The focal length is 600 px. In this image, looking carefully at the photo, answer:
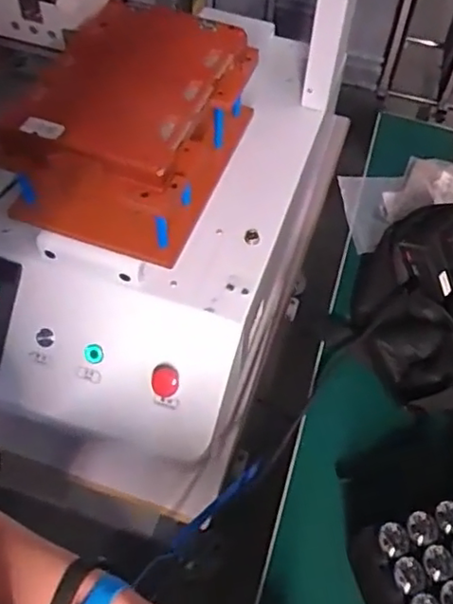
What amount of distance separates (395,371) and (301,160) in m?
0.323

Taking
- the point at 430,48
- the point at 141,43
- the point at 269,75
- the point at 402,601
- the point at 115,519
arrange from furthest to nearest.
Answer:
the point at 430,48 > the point at 269,75 > the point at 115,519 > the point at 141,43 > the point at 402,601

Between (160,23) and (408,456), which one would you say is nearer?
(408,456)

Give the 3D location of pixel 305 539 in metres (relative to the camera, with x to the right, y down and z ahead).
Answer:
(0.069, 0.203, 0.541)

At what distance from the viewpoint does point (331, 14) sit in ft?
2.351

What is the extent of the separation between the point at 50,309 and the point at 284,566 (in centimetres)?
35.1

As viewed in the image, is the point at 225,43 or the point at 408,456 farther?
the point at 225,43

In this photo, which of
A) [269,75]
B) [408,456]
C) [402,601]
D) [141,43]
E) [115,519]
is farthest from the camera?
[269,75]

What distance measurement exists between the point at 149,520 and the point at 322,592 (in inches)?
11.63

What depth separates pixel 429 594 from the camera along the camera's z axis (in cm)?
42.2

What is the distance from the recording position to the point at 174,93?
1.914 feet

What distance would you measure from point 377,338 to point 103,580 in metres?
0.315

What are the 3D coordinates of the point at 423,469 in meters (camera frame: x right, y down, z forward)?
(0.174, 0.147, 0.541)

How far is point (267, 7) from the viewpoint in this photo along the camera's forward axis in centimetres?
145.7

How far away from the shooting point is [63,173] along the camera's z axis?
0.566 meters

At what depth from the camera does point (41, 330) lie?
26.55 inches

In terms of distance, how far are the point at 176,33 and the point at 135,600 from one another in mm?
512

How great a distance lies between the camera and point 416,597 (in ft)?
1.382

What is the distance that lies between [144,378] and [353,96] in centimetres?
122.4

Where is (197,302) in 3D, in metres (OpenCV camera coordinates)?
(-0.031, -0.001, 0.653)

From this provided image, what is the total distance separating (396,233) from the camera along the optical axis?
62.5 cm

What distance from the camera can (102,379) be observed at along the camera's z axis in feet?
2.210

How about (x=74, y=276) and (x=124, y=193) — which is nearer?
(x=124, y=193)
